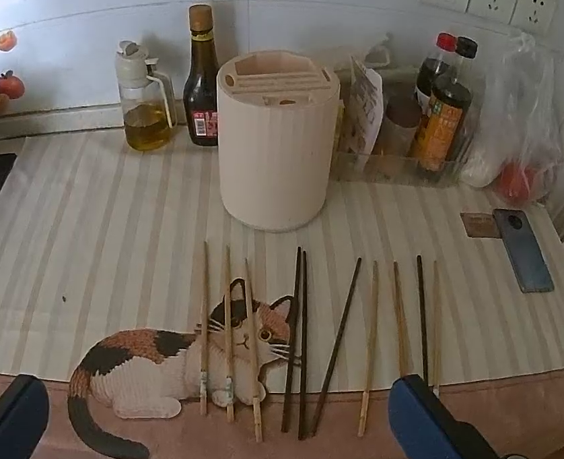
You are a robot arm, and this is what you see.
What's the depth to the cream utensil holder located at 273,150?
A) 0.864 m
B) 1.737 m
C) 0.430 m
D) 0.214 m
C) 0.430 m
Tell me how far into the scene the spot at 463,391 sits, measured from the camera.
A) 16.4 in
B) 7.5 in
A) 16.4 in
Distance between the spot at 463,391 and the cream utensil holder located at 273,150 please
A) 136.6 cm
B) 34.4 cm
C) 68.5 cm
B) 34.4 cm
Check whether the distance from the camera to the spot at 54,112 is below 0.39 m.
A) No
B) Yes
A) No
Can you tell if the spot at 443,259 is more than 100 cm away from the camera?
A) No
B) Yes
A) No
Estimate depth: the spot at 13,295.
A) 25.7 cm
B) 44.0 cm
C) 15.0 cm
B) 44.0 cm
